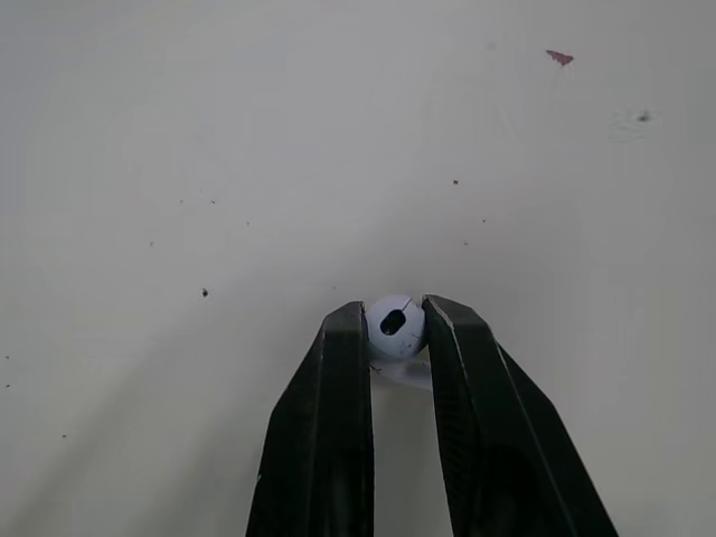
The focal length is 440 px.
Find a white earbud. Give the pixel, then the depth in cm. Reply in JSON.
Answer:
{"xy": [392, 328], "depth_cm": 9.4}

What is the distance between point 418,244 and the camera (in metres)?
0.109

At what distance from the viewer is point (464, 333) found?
0.253ft

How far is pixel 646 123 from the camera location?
0.390 feet

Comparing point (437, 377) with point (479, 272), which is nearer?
point (437, 377)

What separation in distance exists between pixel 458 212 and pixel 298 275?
0.143ft

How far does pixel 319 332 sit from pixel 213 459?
43 mm

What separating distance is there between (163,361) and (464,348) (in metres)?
0.070

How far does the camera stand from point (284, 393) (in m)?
0.071

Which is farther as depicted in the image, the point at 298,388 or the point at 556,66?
the point at 556,66

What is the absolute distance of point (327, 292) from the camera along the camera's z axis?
0.106 m

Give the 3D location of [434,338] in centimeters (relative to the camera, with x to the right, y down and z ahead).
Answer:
(1.6, 1.4, 8.9)

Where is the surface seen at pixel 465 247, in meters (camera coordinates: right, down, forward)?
(0.027, -0.006, 0.109)

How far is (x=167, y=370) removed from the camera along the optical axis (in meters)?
0.102

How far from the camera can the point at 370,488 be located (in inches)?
2.44

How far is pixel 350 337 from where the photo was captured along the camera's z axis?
0.078 metres
